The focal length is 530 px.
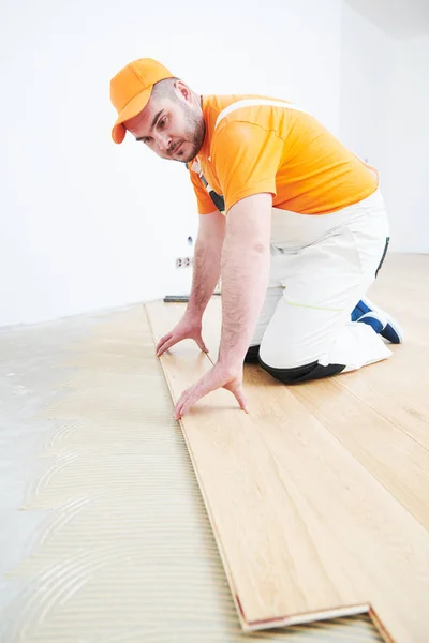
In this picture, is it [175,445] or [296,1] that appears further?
[296,1]

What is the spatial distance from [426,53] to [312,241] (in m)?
5.69

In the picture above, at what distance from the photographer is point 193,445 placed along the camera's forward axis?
1.36 metres

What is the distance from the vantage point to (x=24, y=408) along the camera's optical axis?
5.54ft

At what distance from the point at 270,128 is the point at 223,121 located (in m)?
0.14

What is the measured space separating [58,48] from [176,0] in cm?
102

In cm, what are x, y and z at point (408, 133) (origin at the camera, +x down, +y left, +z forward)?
(-231, -237, 650)

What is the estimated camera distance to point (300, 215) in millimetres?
1833

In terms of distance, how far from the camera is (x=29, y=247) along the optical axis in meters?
2.85

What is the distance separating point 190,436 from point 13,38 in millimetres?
2332

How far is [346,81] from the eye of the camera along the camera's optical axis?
581cm

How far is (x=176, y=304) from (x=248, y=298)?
205cm

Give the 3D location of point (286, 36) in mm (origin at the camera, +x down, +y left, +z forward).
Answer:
(-2251, -572, 4191)

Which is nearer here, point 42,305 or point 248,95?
point 248,95

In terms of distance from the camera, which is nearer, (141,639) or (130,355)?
(141,639)

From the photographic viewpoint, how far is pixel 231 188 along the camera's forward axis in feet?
4.71

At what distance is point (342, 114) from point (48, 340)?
4651 mm

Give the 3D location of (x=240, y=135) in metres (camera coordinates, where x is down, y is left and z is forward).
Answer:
(-0.50, -0.07, 1.43)

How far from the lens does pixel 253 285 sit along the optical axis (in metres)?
1.43

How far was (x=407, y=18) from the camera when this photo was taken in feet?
19.2

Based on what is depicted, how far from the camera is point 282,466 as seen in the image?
4.06ft

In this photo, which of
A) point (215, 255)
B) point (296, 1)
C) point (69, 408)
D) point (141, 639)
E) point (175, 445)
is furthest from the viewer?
point (296, 1)

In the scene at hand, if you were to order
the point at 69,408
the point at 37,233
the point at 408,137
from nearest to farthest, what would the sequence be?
the point at 69,408, the point at 37,233, the point at 408,137
